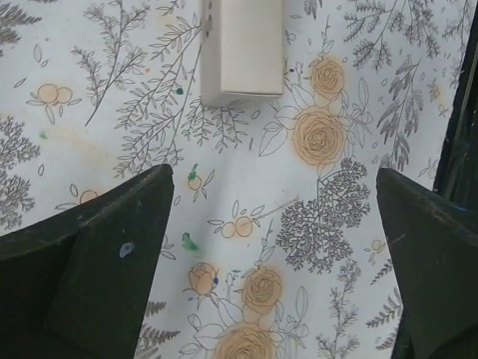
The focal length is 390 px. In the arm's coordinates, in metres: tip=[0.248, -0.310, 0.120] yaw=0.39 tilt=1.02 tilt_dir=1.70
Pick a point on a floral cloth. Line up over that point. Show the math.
Floral cloth: at (275, 274)
Going straight down, the gripper lands at: (213, 171)
Error right in the image ≈ 0.042 m
Error up in the image ≈ -0.066 m
Image right, in the arm's axes = (cos(yaw), sin(yaw)) = (cos(0.39), sin(0.39)) = (0.925, 0.380)
Image up, in the arm's axes = (-sin(yaw), cos(yaw)) = (-0.380, 0.925)
Move = error right × image right + error up × image up = 0.042 × (0.925, 0.380) + (-0.066) × (-0.380, 0.925) = (0.064, -0.045) m
Goal = tip + move = (0.248, -0.310) + (0.064, -0.045) = (0.312, -0.355) m
Length of the move = √(0.064² + (-0.045)²) = 0.078 m
Lined up before the move (within 0.02 m)? 0.078 ≥ 0.02, so no
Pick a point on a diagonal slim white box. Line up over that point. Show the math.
Diagonal slim white box: at (241, 50)
Going straight down, the gripper lands at: (213, 171)
Error right in the image ≈ -0.001 m
Error up in the image ≈ 0.060 m
Image right, in the arm's axes = (cos(yaw), sin(yaw)) = (cos(0.39), sin(0.39)) = (0.925, 0.380)
Image up, in the arm's axes = (-sin(yaw), cos(yaw)) = (-0.380, 0.925)
Move = error right × image right + error up × image up = -0.001 × (0.925, 0.380) + 0.060 × (-0.380, 0.925) = (-0.024, 0.055) m
Goal = tip + move = (0.248, -0.310) + (-0.024, 0.055) = (0.224, -0.255) m
Length of the move = √((-0.024)² + 0.055²) = 0.060 m
Lined up before the move (within 0.02 m)? 0.060 ≥ 0.02, so no
